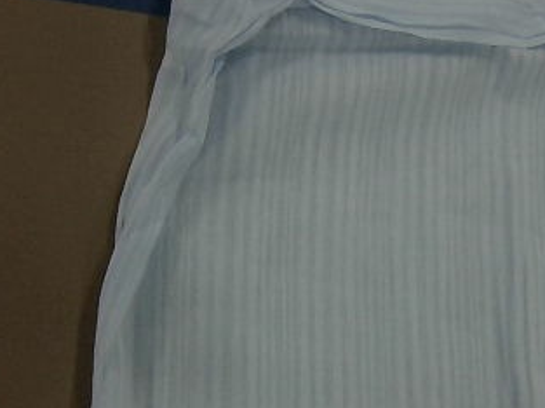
1. What's the camera's distance to the surface at x=248, y=349? Reply in plain English.
264mm from the camera.
2. What's the distance to the surface at x=86, y=356 from the camera position? Reply in plain English.
That's 256mm.
3. From the surface at x=86, y=356, how far is the surface at x=9, y=53? Reply in plain English.
Straight line: 101mm.
4. How far away from the viewer does the surface at x=356, y=131 sit? Reply in plain English.
Roughly 288mm.
